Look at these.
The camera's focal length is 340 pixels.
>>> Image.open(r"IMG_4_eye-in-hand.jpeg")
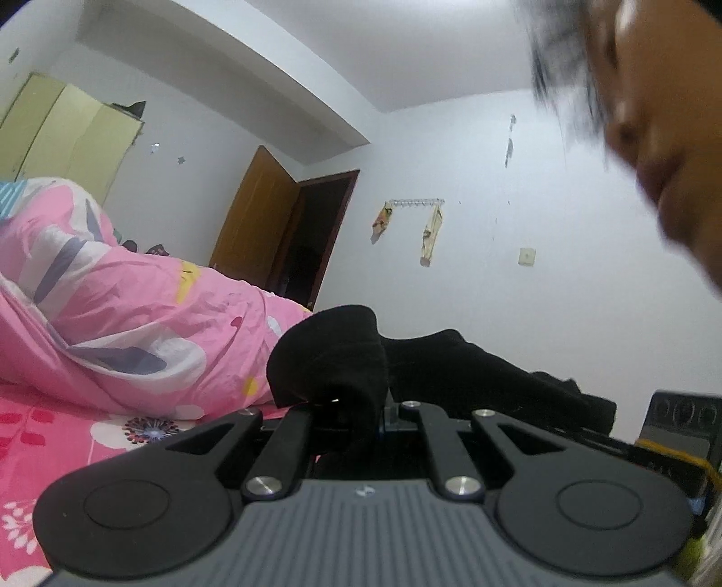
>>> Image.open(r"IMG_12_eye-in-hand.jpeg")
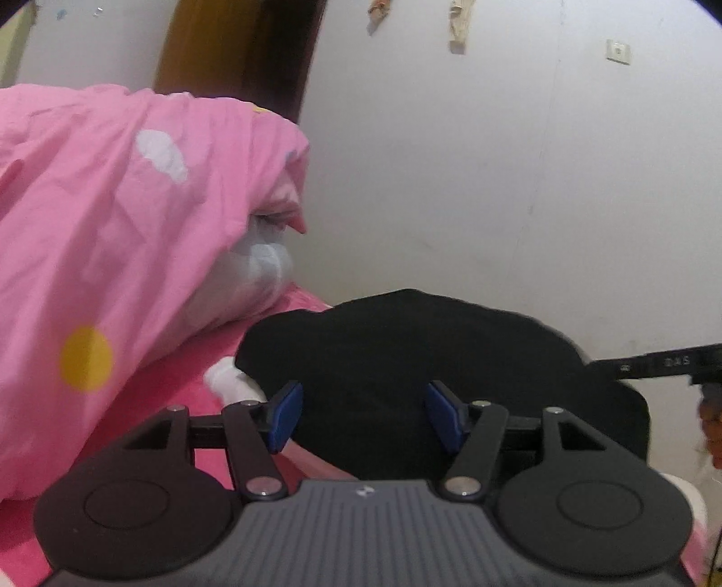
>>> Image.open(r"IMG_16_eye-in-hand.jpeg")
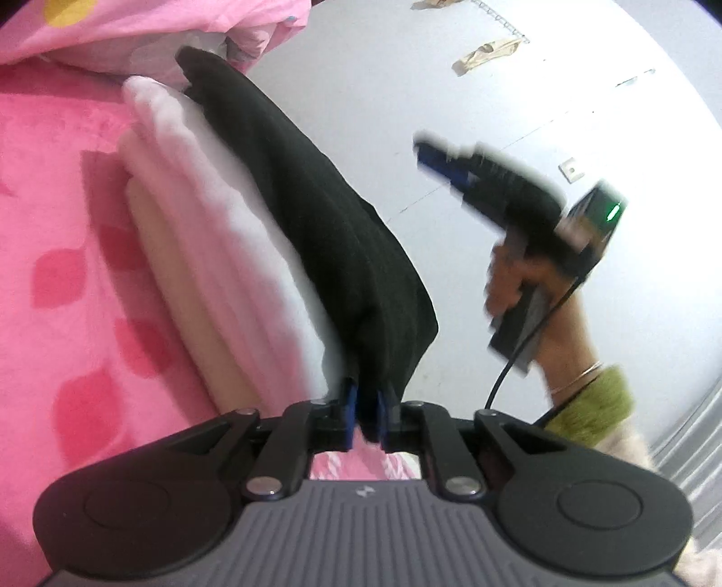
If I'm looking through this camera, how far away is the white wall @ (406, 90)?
1.15 metres
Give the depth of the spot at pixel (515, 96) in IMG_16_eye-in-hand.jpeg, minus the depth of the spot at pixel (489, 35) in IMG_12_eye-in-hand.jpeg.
0.19 metres
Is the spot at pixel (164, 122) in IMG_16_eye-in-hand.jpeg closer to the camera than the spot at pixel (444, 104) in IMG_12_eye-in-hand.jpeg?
yes
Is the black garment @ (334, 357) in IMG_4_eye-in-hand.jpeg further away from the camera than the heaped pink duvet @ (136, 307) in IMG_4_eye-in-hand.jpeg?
no
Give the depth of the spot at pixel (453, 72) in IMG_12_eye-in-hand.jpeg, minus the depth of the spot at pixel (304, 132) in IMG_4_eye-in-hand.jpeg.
-2.07 metres
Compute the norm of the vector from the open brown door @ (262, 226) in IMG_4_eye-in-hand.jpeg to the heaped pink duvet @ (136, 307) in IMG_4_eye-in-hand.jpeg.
2.46 metres
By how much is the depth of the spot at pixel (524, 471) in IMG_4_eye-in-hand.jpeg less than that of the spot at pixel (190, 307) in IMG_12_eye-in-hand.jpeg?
0.27 metres
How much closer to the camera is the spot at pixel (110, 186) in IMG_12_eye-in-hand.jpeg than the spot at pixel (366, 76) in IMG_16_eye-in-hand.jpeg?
0.97 metres
